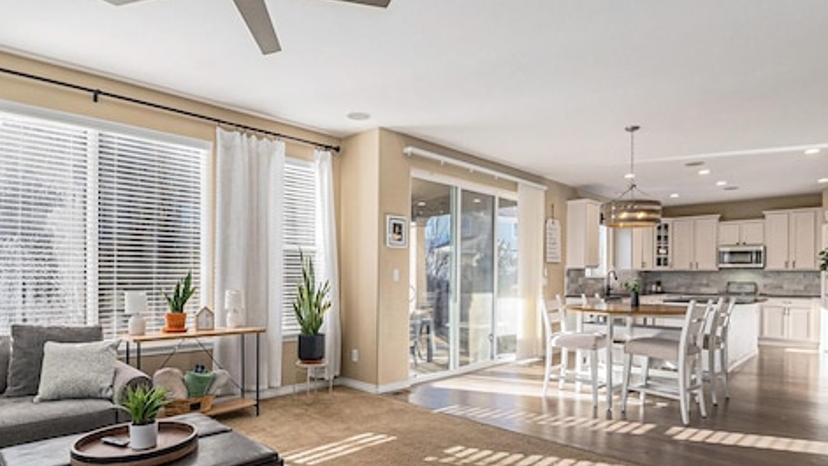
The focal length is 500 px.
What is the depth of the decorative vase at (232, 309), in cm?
429.7
